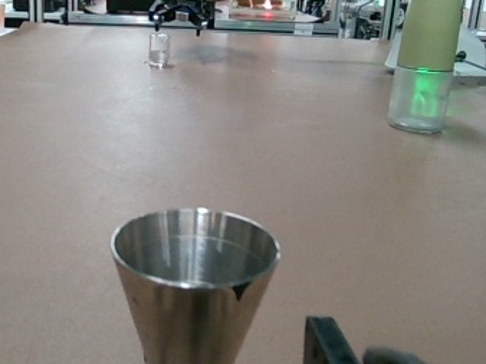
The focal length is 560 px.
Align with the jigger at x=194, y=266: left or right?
From what I can see, right.
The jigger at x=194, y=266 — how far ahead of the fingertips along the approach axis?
Close to 0.012 meters.
